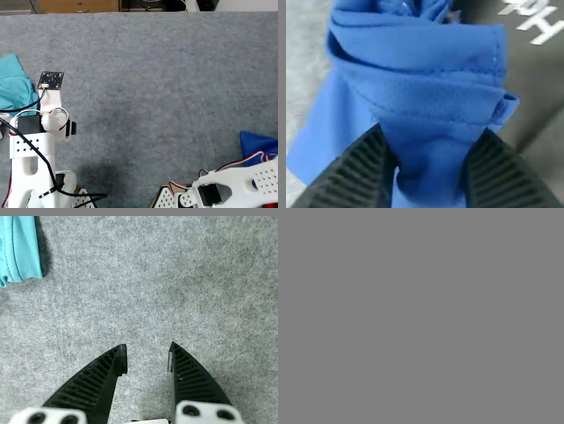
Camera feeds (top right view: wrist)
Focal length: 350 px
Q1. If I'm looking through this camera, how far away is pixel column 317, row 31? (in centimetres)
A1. Around 21.0cm.

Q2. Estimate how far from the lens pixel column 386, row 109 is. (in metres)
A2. 0.102m.

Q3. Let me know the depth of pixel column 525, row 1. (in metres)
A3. About 0.188m.

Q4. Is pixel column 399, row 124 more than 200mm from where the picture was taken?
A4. No.

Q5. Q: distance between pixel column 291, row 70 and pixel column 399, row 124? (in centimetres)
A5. 14.1cm

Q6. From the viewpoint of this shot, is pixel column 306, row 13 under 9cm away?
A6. No.

